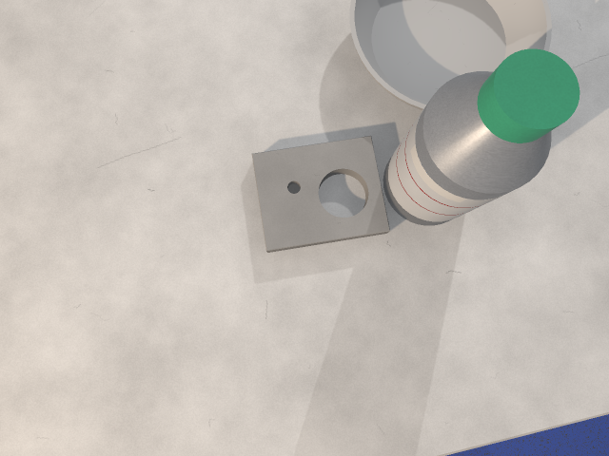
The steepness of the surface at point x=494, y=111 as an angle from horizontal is 90°.
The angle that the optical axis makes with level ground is 81°.
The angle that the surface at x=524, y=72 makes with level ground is 0°.
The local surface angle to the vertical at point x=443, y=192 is 0°.
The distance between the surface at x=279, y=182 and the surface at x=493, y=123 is 13 cm.
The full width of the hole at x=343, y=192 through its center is 3 cm.
